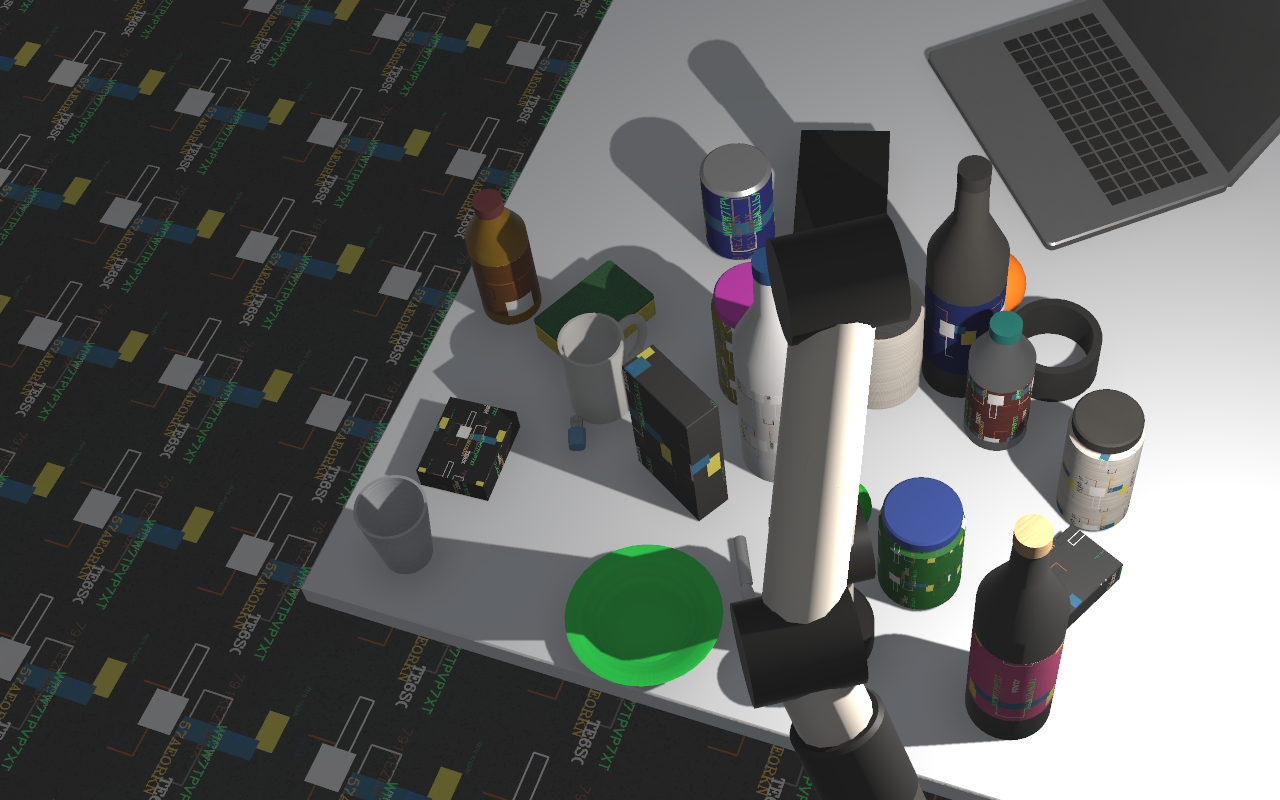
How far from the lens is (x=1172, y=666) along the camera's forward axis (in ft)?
5.476

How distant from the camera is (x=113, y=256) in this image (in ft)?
10.345

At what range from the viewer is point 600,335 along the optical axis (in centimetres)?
185.7

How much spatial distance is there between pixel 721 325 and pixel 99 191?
1.812m

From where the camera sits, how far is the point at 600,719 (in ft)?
8.471

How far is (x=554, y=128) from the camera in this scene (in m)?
2.114

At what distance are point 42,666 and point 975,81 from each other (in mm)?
1588

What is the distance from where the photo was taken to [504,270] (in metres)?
1.886

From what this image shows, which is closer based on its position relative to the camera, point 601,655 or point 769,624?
point 769,624

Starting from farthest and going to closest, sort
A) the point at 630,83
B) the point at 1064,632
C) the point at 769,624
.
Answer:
1. the point at 630,83
2. the point at 1064,632
3. the point at 769,624

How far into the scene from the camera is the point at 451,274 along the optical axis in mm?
3060

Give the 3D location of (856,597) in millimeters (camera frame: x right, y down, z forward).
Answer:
(198, 181, 1699)

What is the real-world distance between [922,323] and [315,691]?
123.6 centimetres

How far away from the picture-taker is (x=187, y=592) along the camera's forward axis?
276.3cm

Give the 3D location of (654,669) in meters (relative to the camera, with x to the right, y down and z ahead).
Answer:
(0.013, 0.247, 1.705)

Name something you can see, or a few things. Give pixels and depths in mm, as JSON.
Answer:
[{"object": "bottle", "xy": [999, 384], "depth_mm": 1723}]

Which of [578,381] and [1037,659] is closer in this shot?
[1037,659]

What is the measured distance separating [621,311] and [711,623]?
36.6 cm
